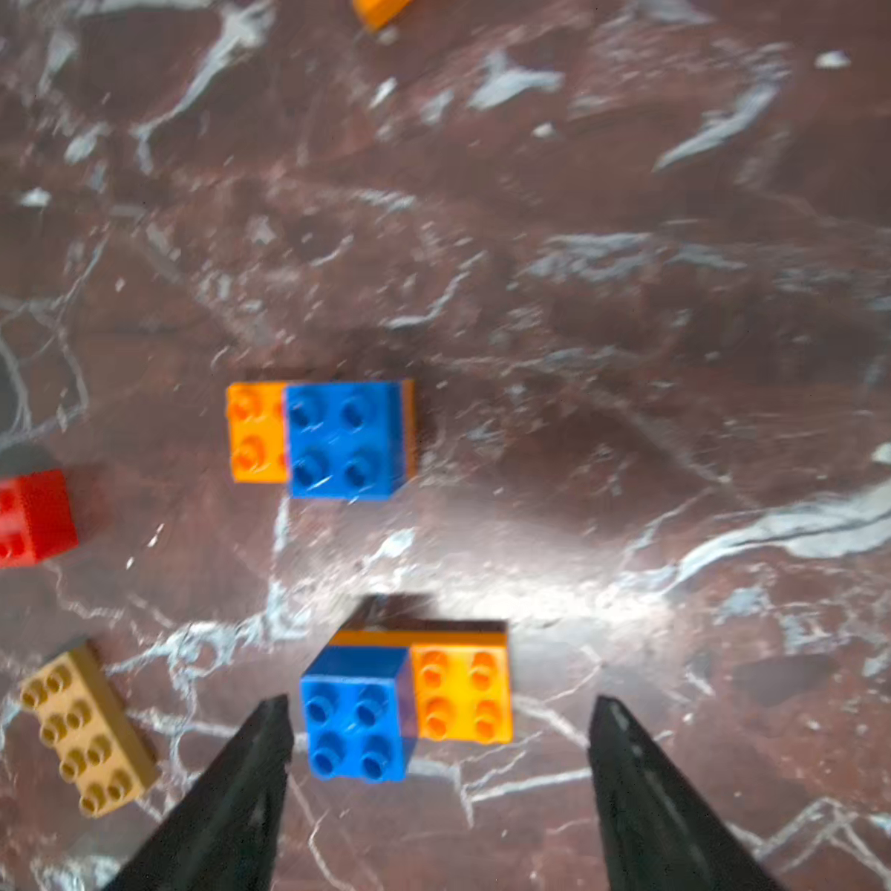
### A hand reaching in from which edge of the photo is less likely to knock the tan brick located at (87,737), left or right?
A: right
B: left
A

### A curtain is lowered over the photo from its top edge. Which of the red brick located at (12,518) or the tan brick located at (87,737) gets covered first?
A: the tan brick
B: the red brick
B

